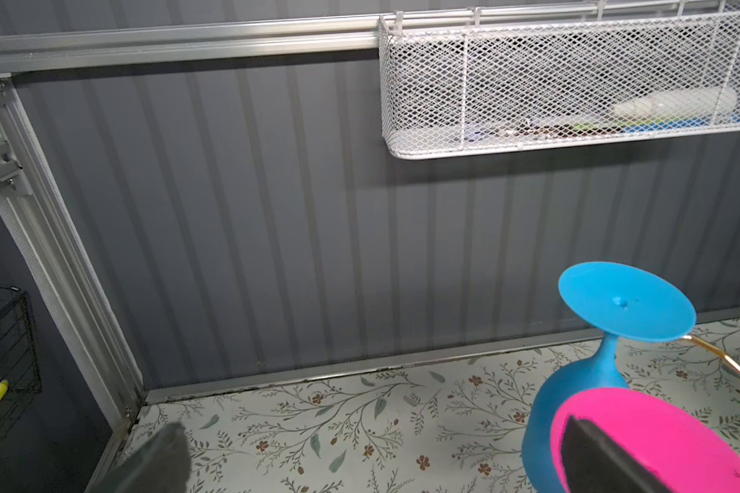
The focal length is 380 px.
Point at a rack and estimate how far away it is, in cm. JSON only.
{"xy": [510, 79], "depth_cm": 37.9}
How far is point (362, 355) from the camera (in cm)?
64.8
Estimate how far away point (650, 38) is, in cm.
36.1
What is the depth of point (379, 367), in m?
0.60
